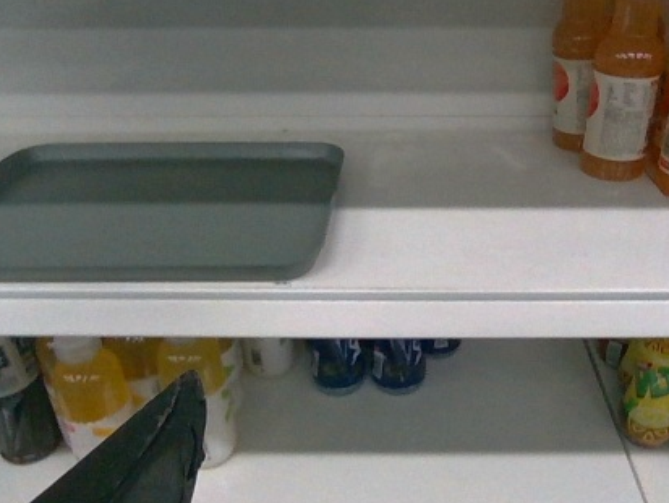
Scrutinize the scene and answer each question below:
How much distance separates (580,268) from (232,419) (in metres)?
0.419

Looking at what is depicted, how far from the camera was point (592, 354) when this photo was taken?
0.838 meters

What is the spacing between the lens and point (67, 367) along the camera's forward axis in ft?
2.134

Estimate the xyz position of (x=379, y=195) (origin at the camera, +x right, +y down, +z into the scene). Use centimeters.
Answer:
(4.4, -5.4, 61.7)

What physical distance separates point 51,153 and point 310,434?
1.373 feet

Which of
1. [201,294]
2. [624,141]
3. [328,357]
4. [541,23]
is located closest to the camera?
[201,294]

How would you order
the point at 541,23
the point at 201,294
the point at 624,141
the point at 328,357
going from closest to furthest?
the point at 201,294 → the point at 624,141 → the point at 541,23 → the point at 328,357

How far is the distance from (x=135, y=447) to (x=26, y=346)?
692mm

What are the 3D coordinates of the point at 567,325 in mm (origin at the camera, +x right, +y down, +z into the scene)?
(172, 55, 464)

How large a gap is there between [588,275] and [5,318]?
17.29 inches

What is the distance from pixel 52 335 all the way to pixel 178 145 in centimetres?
27.7

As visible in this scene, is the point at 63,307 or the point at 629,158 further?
the point at 629,158

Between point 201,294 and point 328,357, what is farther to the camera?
point 328,357

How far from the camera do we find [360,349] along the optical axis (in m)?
0.787

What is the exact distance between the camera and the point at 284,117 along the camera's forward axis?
0.774m

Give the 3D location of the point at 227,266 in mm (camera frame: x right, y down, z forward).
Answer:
(-78, 11, 490)

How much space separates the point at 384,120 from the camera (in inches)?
29.98

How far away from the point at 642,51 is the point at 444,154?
22.5cm

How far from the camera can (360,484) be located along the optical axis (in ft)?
2.283

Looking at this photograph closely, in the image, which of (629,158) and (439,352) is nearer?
(629,158)

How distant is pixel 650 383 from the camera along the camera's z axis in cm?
65.6

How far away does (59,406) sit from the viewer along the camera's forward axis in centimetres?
67.2

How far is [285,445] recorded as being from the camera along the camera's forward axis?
2.460 ft
